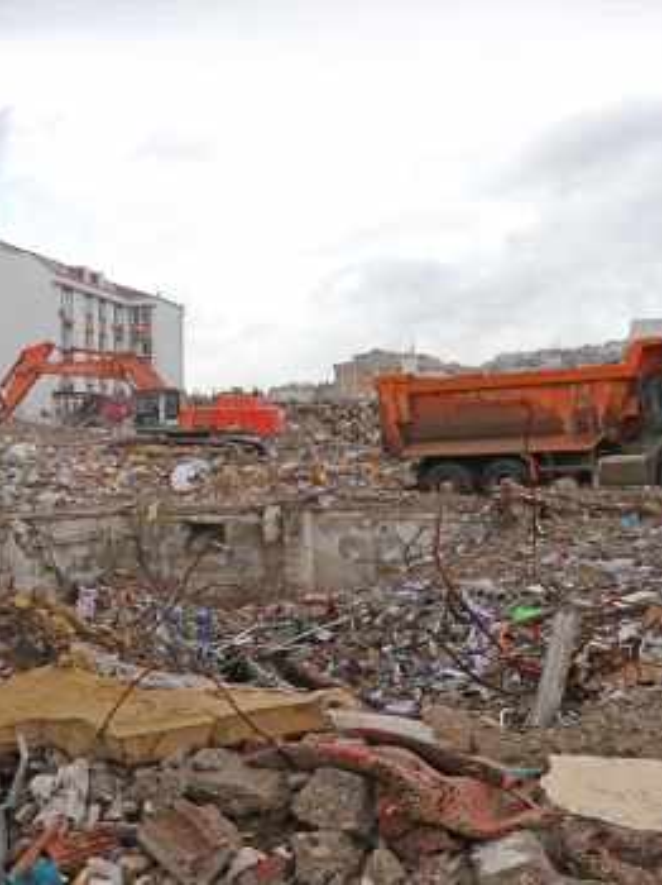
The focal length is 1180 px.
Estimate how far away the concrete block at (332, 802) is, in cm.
441.0
